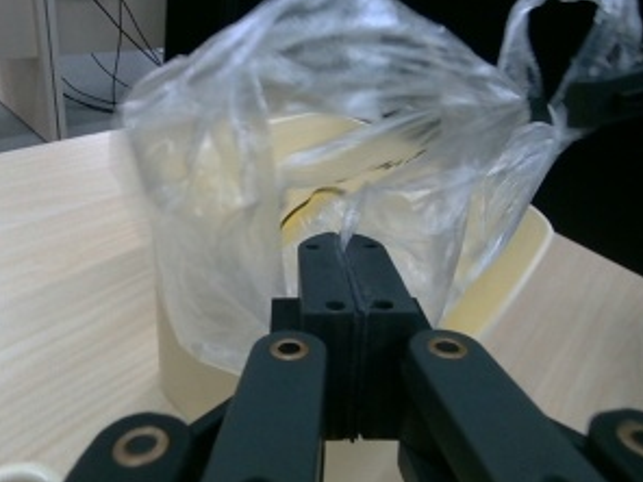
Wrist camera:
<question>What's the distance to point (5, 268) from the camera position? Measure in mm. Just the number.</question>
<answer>324</answer>
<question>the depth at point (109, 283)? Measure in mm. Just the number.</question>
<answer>336</answer>
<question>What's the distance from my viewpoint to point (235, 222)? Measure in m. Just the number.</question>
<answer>0.130</answer>
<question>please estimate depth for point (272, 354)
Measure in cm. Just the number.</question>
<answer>6.9</answer>
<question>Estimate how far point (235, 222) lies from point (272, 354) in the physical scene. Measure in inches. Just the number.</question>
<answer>2.6</answer>
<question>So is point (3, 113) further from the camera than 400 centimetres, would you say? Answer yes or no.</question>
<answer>No</answer>
